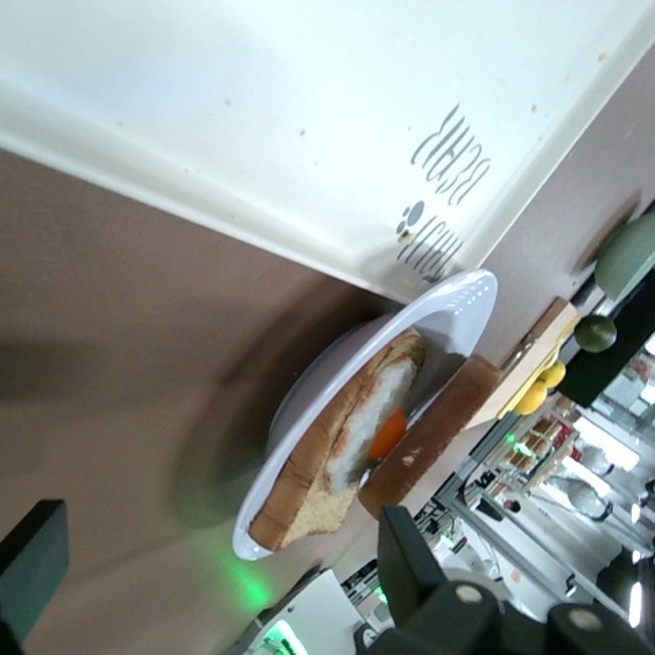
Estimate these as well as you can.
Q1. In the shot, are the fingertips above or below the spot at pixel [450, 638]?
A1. above

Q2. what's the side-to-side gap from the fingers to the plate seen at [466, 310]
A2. 13.4 cm right

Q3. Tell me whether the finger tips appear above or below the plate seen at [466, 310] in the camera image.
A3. below

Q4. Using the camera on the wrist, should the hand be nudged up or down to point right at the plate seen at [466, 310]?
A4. up

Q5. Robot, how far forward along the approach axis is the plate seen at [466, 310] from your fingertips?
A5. 15.5 cm

